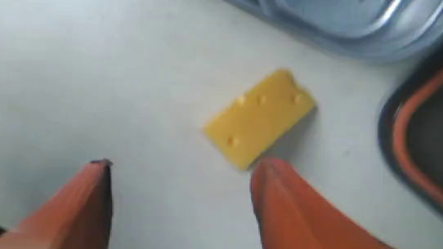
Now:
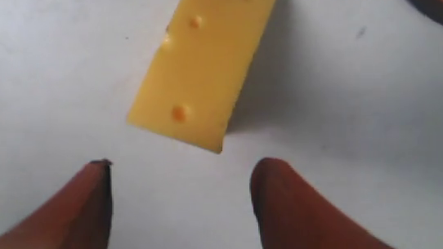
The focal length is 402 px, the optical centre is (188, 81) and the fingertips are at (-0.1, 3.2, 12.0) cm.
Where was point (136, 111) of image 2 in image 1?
[208, 128]
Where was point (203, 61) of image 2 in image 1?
[255, 122]
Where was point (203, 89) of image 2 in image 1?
[248, 135]
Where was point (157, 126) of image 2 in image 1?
[215, 141]
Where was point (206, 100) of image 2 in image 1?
[248, 142]
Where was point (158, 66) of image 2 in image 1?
[230, 110]
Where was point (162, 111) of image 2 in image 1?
[222, 135]
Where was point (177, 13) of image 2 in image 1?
[254, 89]
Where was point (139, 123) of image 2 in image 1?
[207, 135]
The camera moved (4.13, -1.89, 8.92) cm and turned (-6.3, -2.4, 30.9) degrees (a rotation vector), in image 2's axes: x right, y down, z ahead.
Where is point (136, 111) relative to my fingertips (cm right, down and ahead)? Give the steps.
In image 1: (208, 128)
Lens distortion: small
With the camera's turn undone = (208, 128) rotated by (6.3, 2.4, -30.9) degrees = (234, 64)
Shift in x = 234 - 136 = 98 px
Pixels from centre = 234 - 188 = 46 px
Depth = (focal length * move right - pixels from centre * move ahead) / shift = (402 * 4.13 - 46 * 8.92) / 98 = (1660.26 - 410.32) / 98 = 1249.94 / 98 = 12.8 cm
Right of the camera = (x - centre x) * depth / focal length = (136 - 188) * 12.8 / 402 = -1.7 cm
Down from the camera = (y - centre y) * depth / focal length = (111 - 81) * 12.8 / 402 = 1.0 cm
From the fingertips = (right, down, depth) - fingertips = (-1.7, 1.0, 12.8) - (-0.1, 3.2, 12.0) = (-1.6, -2.2, 0.8) cm
Between the fingers? no
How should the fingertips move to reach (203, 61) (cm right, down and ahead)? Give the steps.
In image 1: (255, 122)
Lens distortion: small
With the camera's turn undone = (255, 122) rotated by (6.3, 2.4, -30.9) degrees = (272, 35)
Shift in x = 272 - 203 = 69 px
Pixels from centre = 272 - 188 = 84 px
Depth = (focal length * move right - pixels from centre * move ahead) / shift = (402 * 4.13 - 84 * 8.92) / 69 = (1660.26 - 749.28) / 69 = 910.98 / 69 = 13.2 cm
Right of the camera = (x - centre x) * depth / focal length = (203 - 188) * 13.2 / 402 = 0.5 cm
Down from the camera = (y - centre y) * depth / focal length = (61 - 81) * 13.2 / 402 = -0.7 cm
From the fingertips = (right, down, depth) - fingertips = (0.5, -0.7, 13.2) - (-0.1, 3.2, 12.0) = (0.6, -3.9, 1.2) cm
Between the fingers? no
